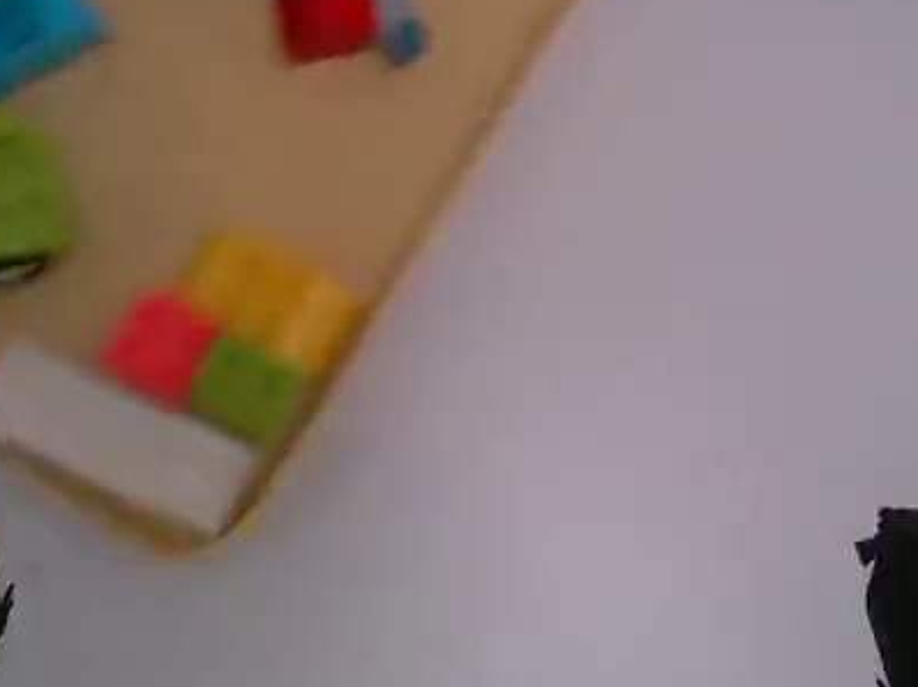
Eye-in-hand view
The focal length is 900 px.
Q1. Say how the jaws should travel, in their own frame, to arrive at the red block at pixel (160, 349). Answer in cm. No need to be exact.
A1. left by 10 cm / down by 10 cm / forward by 19 cm

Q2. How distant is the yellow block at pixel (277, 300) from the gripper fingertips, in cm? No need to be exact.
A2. about 24 cm

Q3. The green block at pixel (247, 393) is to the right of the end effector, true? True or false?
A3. false

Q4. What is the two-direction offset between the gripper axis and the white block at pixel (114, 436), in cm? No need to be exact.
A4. left by 11 cm / down by 13 cm

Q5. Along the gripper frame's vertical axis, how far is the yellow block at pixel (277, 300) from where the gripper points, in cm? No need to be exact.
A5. down by 9 cm

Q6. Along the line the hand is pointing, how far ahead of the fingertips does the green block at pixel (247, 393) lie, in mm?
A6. about 188 mm

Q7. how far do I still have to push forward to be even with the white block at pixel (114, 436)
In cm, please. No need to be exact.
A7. about 18 cm

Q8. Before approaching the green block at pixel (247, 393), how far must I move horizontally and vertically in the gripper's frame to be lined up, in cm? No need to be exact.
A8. left by 6 cm / down by 11 cm

